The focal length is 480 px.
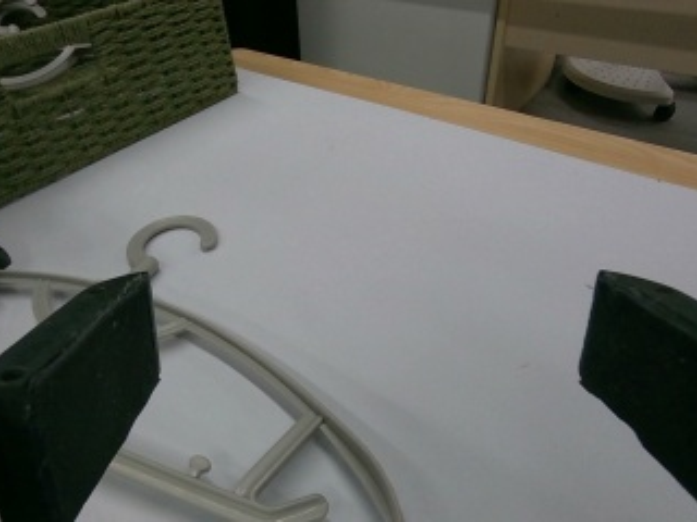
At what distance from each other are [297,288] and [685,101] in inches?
77.07

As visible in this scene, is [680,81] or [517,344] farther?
[680,81]

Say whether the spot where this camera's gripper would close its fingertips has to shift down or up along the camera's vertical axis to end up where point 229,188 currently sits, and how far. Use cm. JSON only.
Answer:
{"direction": "up", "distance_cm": 6.8}

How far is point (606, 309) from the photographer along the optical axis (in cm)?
8.8

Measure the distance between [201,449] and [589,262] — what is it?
25.6 centimetres

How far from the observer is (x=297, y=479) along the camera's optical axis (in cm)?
21.4

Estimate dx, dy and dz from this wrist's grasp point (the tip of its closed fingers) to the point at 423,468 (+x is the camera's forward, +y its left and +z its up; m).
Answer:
(0.103, -0.030, -0.088)

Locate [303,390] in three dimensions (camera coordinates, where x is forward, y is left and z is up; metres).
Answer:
(0.240, 0.023, -0.066)

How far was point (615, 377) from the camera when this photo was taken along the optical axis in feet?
0.285

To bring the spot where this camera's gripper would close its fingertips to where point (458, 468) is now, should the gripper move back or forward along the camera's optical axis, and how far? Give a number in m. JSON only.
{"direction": "forward", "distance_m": 0.103}

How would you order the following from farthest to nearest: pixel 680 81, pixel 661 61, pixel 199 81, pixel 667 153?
1. pixel 680 81
2. pixel 661 61
3. pixel 199 81
4. pixel 667 153

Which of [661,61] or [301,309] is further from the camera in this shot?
[661,61]

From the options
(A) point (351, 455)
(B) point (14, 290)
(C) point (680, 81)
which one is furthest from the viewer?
(C) point (680, 81)

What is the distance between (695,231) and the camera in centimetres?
32.5

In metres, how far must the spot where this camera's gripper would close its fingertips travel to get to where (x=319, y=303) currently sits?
0.184

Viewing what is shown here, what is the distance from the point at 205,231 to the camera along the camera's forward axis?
13.68 inches

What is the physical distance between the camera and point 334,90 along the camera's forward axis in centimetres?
56.2

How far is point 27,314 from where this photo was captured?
0.976ft

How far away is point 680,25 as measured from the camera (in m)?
1.143

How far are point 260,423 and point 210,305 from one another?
0.301ft

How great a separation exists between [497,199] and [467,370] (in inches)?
6.33

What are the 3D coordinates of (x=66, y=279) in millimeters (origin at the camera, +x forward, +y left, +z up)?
(309, 190, -12)

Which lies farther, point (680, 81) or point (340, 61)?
point (680, 81)

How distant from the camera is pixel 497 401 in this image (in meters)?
0.240

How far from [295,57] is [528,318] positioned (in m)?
1.493

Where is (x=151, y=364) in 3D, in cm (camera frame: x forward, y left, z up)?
(8.8, 3.8, -2.0)

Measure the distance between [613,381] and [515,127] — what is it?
0.433m
